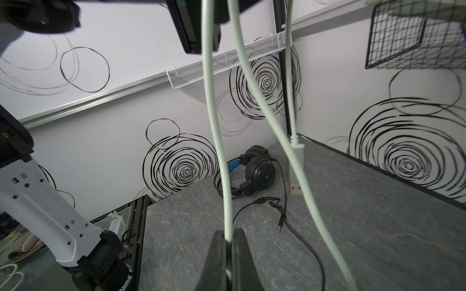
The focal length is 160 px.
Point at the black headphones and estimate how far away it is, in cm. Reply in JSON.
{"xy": [256, 159], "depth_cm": 51.0}
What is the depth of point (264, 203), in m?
0.488
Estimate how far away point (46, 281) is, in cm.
46.1
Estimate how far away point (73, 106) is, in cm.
48.4
